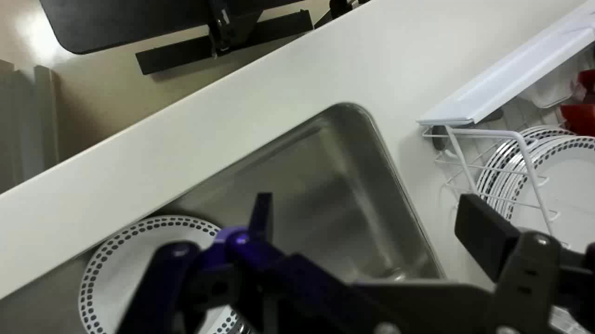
what depth is point column 437, row 192 at
Report lengths in m. 0.491
Out of point column 433, row 154 and point column 524, row 260, which is closer in? point column 524, row 260
How much larger is the depth of point column 168, row 99 than that of point column 226, row 128 (m)? 0.672
Point column 2, row 34 is how far from the camera (m)? 0.954
